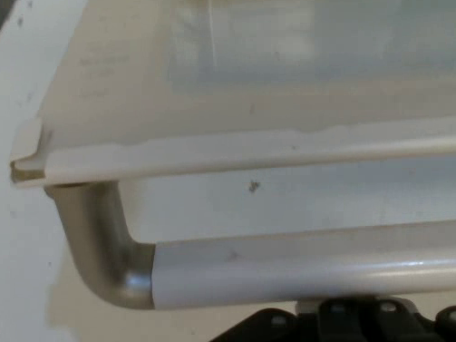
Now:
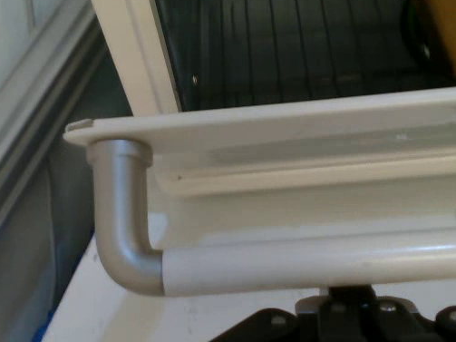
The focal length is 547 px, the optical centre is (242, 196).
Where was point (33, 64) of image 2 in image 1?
out of view
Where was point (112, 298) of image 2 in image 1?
[42, 71]
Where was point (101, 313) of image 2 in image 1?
[28, 87]
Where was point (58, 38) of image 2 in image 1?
out of view
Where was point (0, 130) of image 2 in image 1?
out of view
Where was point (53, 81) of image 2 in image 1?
out of view
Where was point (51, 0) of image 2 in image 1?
out of view
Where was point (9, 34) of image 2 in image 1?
out of view
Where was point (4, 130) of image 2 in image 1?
out of view
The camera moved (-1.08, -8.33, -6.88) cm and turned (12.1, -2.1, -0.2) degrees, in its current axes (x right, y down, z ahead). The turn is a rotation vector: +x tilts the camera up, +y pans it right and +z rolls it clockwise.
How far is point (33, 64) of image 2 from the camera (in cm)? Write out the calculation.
Match in image 1: out of view, so can't triangulate
Depth by eye ≈ 54.8 cm
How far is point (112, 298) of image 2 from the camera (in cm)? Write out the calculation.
Match in image 1: (42, 71)
Lens distortion: small
Without the rotation = (42, 71) rotated by (-12.1, 2.1, 0.2) degrees = (69, 189)
Parallax in y = 189 − 298 = -109 px
Pixels from centre = 189 − 196 = -7 px
Depth = (focal length × move down − pixels from centre × move ahead) ÷ parallax = (547 × (-8.33) − (-7) × (-6.88)) ÷ (-109) = (-4556.51 − 48.16) ÷ (-109) = -4604.67 ÷ (-109) = 42.2 cm
